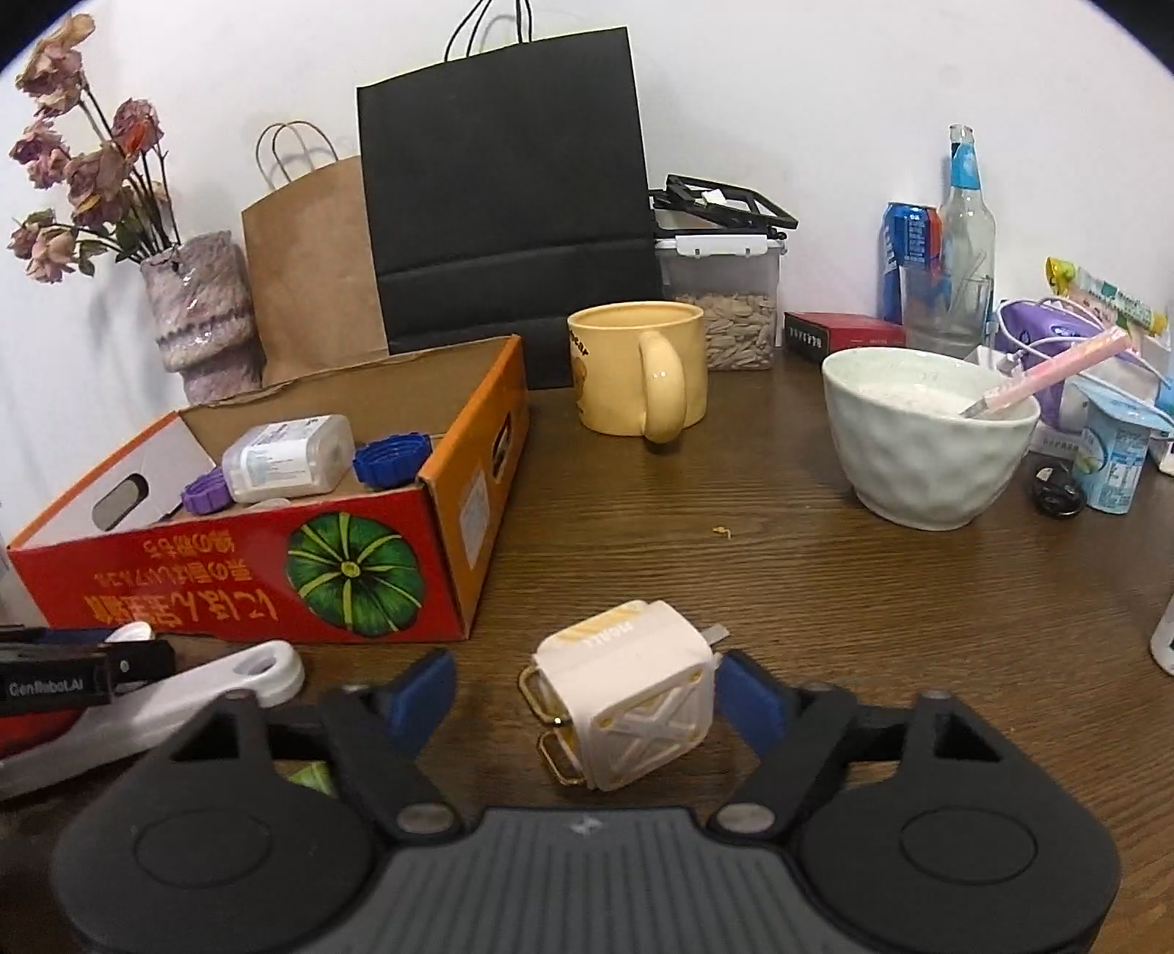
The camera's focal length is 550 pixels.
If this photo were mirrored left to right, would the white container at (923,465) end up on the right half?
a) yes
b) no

b)

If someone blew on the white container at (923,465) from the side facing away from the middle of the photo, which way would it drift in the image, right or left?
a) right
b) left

b)

